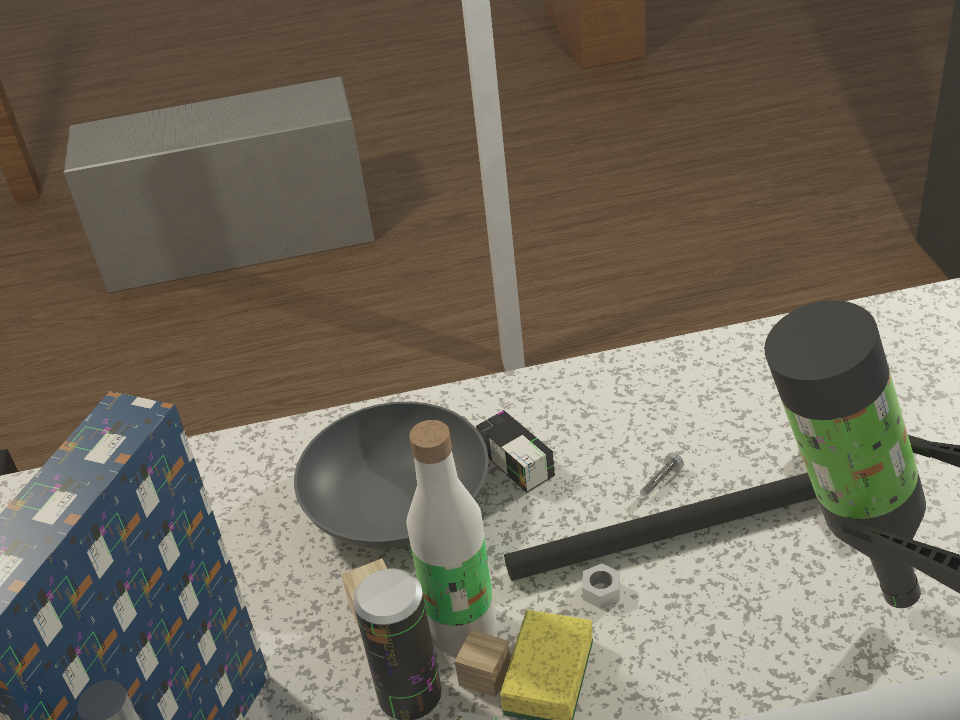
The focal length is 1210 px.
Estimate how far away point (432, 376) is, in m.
2.724
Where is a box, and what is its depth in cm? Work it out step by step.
Pixel: (517, 451)
Opposite edges: (483, 421), (548, 479)
Size in the image = sqrt((548 - 483)^2 + (479 - 421)^2) = 87 px
Physical size ≈ 8.7 cm
Depth = focal length * physical size / size in the image = 1210 * 8.7 / 87 = 121.0 cm
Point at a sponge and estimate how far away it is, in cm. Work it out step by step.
Pixel: (547, 667)
Opposite edges: (511, 658), (583, 676)
Size in the image = sqrt((583 - 511)^2 + (676 - 658)^2) = 74 px
Physical size ≈ 6.0 cm
Depth = focal length * physical size / size in the image = 1210 * 6.0 / 74 = 98.1 cm
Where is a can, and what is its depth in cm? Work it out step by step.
Pixel: (398, 643)
Opposite edges: (366, 653), (430, 637)
Size in the image = sqrt((430 - 366)^2 + (653 - 637)^2) = 66 px
Physical size ≈ 5.0 cm
Depth = focal length * physical size / size in the image = 1210 * 5.0 / 66 = 91.7 cm
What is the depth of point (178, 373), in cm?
282.2
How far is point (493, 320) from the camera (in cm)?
285.9
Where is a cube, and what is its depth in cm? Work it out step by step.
Pixel: (483, 663)
Opposite edges: (473, 689), (490, 635)
Size in the image = sqrt((490 - 473)^2 + (689 - 635)^2) = 57 px
Physical size ≈ 4.5 cm
Depth = focal length * physical size / size in the image = 1210 * 4.5 / 57 = 95.5 cm
